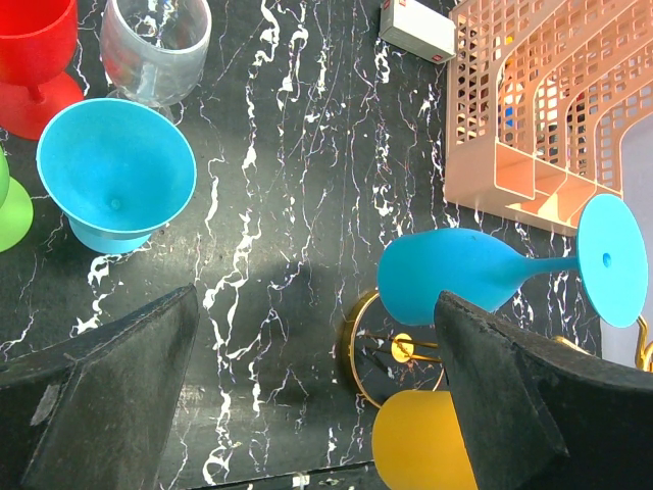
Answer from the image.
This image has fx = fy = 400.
**State the distance between the gripper fingertips and the blue bowl at (116,163). Answer in inches. Reply in plain English.**
My estimate: 9 inches.

